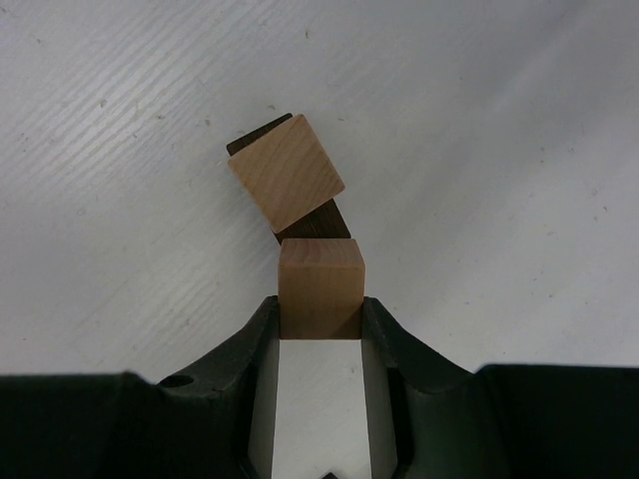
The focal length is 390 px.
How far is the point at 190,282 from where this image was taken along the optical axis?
193mm

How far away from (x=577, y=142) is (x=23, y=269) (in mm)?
287

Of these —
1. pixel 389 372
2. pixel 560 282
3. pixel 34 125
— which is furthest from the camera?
pixel 560 282

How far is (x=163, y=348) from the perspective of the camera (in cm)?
19.9

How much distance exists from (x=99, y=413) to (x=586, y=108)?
0.838 ft

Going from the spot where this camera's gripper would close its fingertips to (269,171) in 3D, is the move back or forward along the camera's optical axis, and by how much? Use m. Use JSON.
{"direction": "back", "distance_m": 0.019}

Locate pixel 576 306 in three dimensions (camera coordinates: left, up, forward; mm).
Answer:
(-156, -38, 243)

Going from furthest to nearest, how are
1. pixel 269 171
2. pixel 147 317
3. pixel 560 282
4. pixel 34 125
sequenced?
1. pixel 560 282
2. pixel 147 317
3. pixel 34 125
4. pixel 269 171

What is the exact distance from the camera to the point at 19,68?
15.6cm

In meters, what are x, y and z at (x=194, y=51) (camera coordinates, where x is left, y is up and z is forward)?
(0.057, 0.083, 0.167)

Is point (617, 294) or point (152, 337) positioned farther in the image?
point (617, 294)

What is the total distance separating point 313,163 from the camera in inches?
5.19

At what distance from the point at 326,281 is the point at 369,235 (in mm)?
73

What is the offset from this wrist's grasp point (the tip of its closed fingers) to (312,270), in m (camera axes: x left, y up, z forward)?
(0.004, 0.009, -0.014)

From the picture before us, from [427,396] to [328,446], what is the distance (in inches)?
8.53

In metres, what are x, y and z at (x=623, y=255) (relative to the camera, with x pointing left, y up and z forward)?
(-0.184, -0.006, 0.241)

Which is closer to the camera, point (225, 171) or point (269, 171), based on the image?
point (269, 171)

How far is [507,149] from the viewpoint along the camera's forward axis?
20.7 cm

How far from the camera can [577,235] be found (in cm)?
23.0

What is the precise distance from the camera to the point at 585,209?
0.744 feet

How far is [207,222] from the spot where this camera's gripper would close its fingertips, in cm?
7.3

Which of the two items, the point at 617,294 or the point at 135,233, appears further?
the point at 617,294

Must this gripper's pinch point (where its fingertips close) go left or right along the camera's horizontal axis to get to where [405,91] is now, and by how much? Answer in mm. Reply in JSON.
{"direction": "right", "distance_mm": 39}

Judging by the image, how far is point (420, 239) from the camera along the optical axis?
0.689 feet

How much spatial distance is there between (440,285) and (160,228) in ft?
0.490

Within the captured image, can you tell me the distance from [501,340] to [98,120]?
0.798 feet

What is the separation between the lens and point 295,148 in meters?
0.130
